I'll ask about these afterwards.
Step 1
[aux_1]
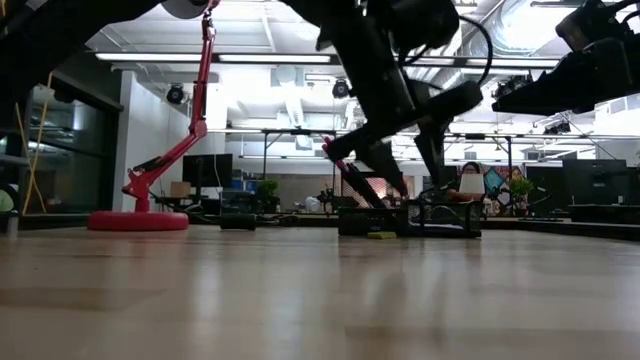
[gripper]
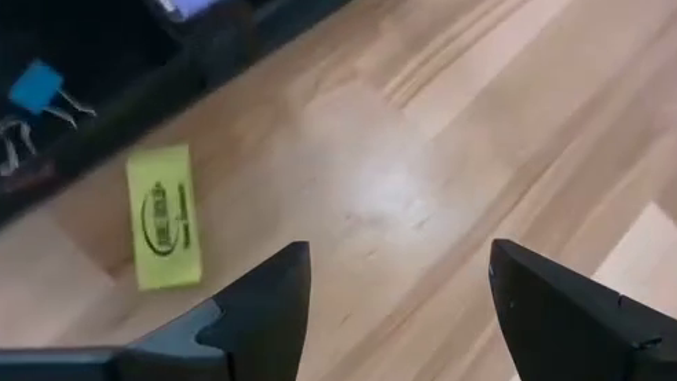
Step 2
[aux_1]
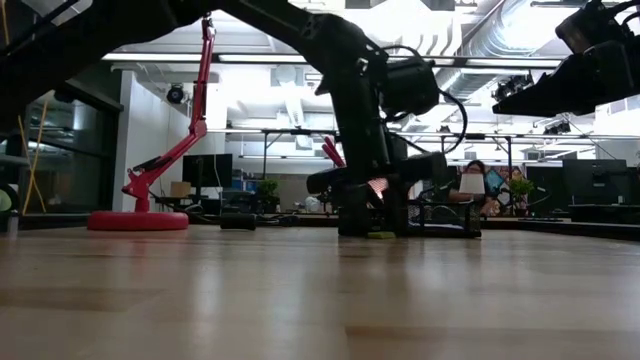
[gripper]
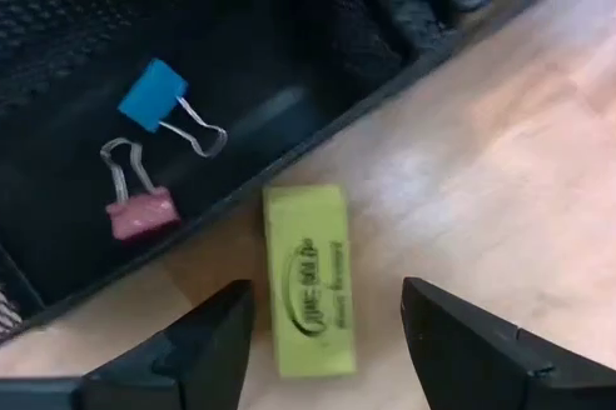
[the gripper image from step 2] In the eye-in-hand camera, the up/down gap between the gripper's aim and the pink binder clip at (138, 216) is 2cm up.
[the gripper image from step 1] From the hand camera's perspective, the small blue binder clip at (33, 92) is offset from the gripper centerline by 3cm up.
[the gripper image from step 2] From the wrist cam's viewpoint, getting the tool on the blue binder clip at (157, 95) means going up.
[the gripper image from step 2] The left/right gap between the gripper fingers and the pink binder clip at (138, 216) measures 5cm to the left.
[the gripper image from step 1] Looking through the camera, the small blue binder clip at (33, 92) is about 15cm away.
